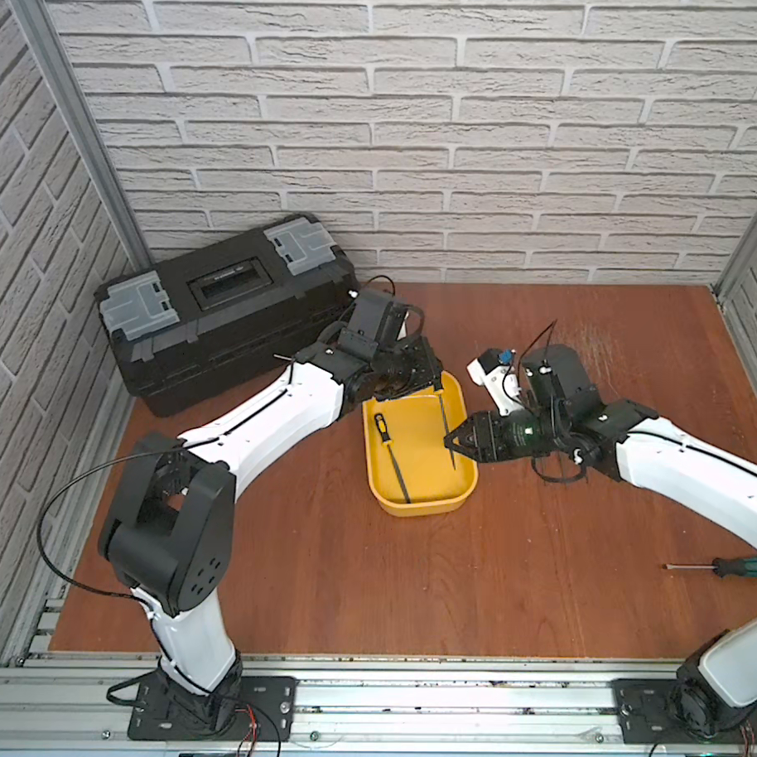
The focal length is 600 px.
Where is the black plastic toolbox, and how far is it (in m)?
(180, 333), 0.929 m
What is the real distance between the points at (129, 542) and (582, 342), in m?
0.876
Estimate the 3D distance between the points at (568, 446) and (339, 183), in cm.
66.2
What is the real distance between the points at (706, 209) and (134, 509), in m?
1.083
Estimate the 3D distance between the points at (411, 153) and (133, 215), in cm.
53.8
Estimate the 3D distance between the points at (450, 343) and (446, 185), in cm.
29.2
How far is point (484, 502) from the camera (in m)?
0.941
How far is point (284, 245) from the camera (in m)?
1.049
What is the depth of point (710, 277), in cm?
125.5
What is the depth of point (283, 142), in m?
1.030
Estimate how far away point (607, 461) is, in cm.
63.0
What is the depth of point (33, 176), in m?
0.875
